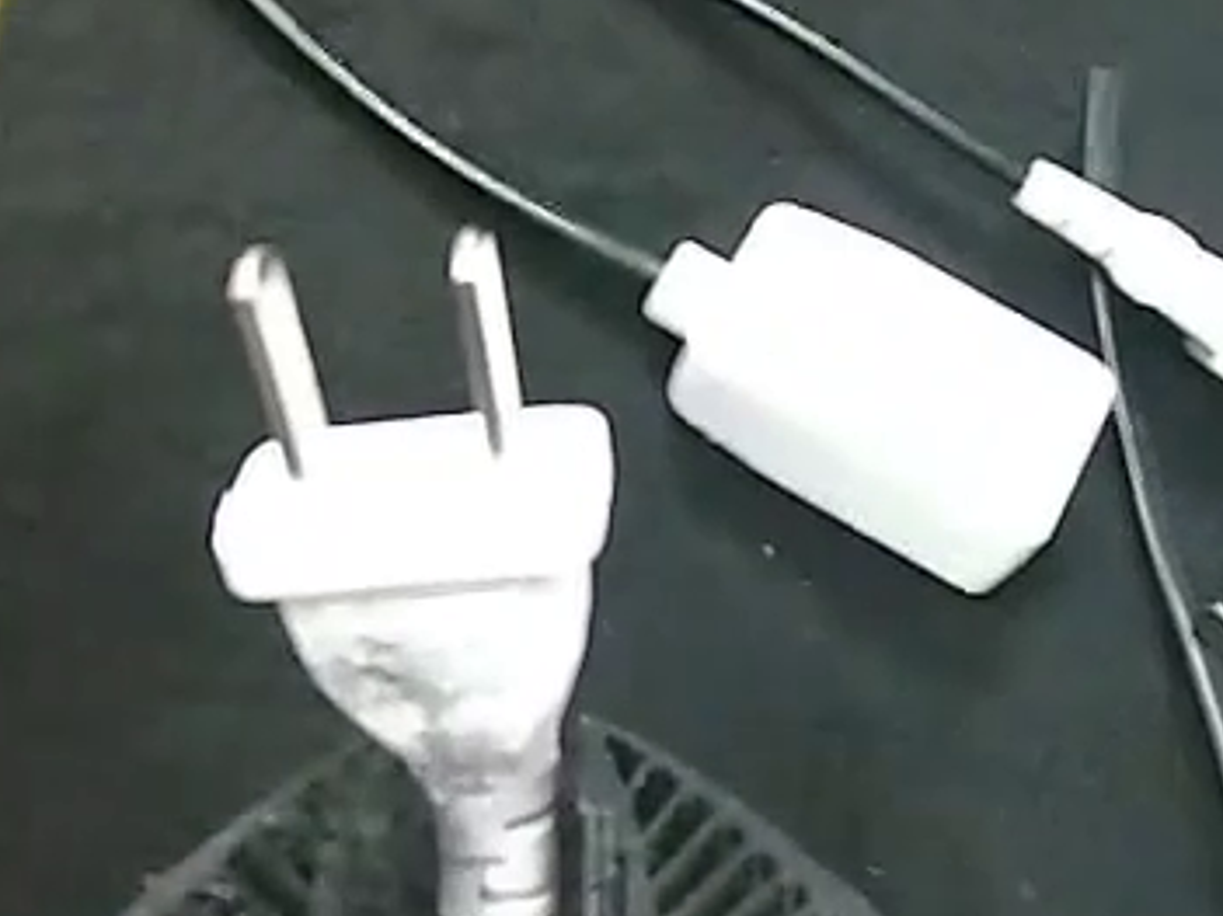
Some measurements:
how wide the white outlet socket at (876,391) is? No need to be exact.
0.03 m wide.
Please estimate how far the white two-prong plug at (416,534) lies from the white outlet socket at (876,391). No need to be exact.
approx 0.10 m
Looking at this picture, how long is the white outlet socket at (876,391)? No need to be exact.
Probably 0.06 m.
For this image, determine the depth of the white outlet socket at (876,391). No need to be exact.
Somewhere near 0.19 m.
